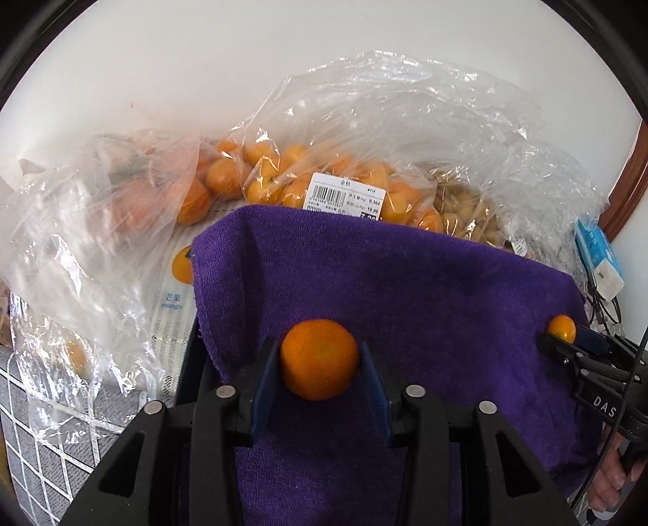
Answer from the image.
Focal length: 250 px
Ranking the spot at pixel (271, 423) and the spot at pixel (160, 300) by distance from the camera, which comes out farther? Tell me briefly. The spot at pixel (160, 300).
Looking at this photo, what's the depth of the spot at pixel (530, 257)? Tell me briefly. It's about 18 cm away.
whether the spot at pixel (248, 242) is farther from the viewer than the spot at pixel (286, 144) no
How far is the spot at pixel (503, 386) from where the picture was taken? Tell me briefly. Estimated at 13 cm.
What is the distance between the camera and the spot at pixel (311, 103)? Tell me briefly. That's 16 cm.
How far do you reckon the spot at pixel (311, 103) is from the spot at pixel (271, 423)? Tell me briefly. I get 22 cm.
